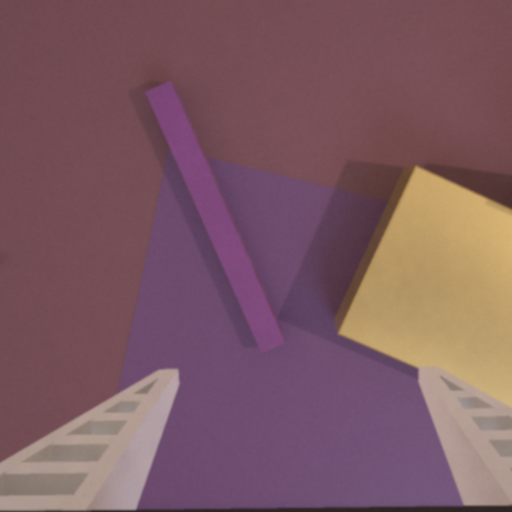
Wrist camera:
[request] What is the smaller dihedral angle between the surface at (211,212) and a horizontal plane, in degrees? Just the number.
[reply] 0
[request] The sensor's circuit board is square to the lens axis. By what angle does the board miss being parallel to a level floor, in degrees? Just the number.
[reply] 8
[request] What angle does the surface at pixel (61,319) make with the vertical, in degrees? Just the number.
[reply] 90
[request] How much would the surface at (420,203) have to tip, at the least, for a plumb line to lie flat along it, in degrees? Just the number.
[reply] 90
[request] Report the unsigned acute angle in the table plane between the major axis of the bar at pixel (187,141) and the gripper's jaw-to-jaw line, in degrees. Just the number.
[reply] 68
